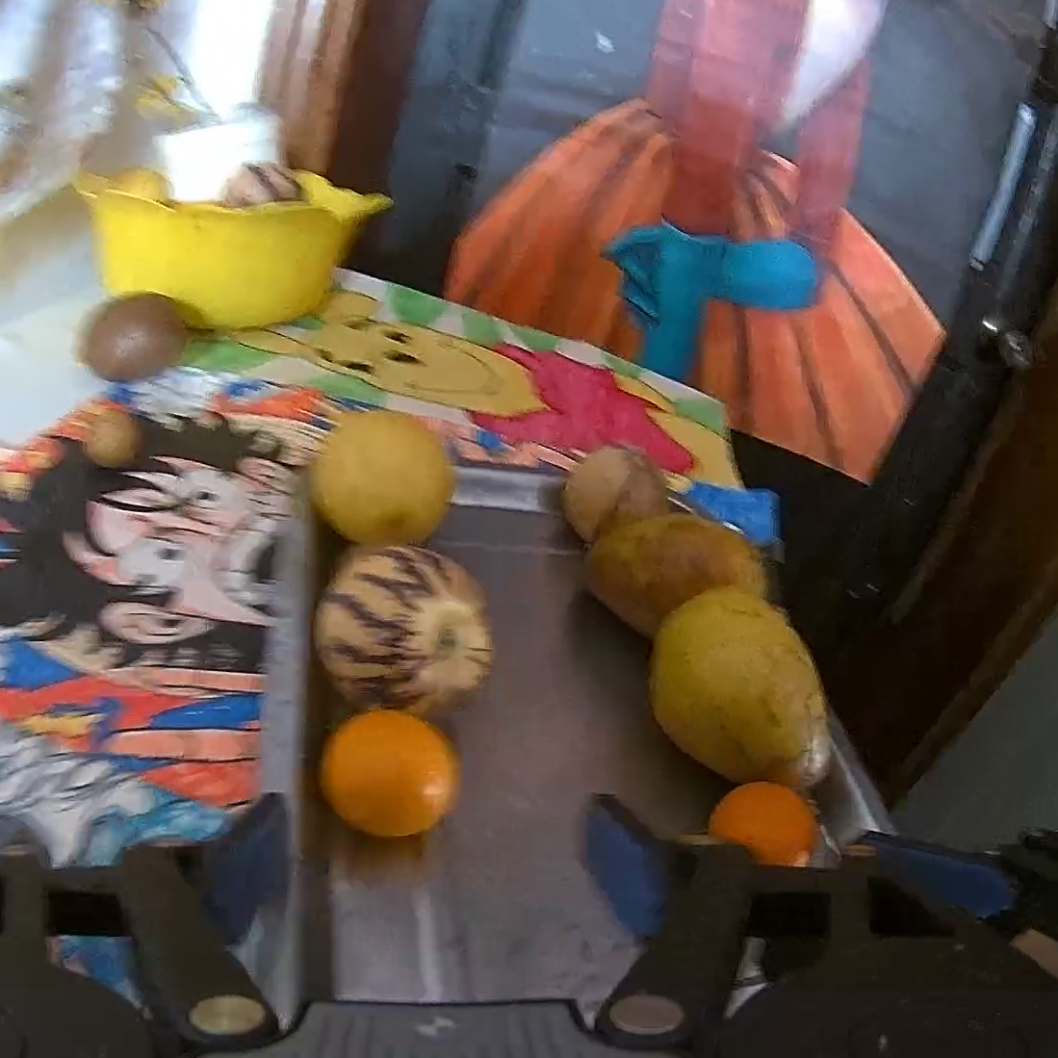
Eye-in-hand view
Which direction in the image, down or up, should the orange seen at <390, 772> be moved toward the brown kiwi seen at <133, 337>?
up
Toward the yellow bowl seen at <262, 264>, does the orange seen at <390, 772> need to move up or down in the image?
up
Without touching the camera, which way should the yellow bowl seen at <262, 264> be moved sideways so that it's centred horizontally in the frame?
right
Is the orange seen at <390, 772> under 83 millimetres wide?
yes
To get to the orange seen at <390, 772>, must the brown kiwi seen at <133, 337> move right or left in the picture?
right
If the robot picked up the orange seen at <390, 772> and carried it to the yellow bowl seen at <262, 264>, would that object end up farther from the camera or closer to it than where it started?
farther
